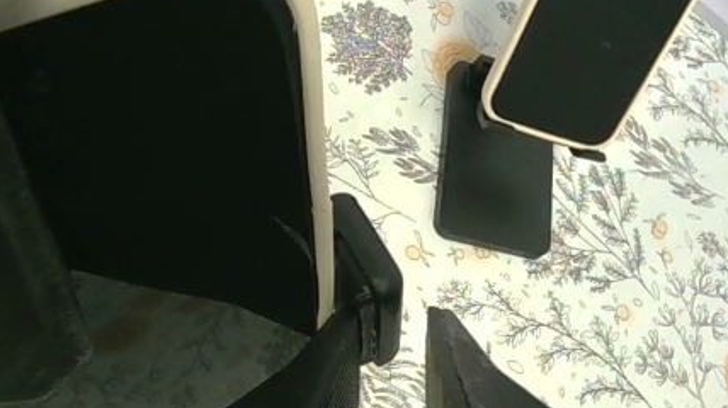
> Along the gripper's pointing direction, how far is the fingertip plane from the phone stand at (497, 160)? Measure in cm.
About 23.0 centimeters, forward only.
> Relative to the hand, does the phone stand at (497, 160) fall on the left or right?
Right for the phone stand at (497, 160).
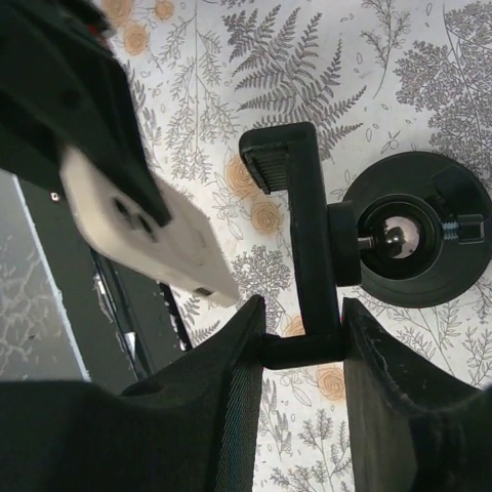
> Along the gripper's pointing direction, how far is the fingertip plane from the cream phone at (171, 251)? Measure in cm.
About 5.7 centimeters, forward only.
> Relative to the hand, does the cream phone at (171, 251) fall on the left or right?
Left for the cream phone at (171, 251).
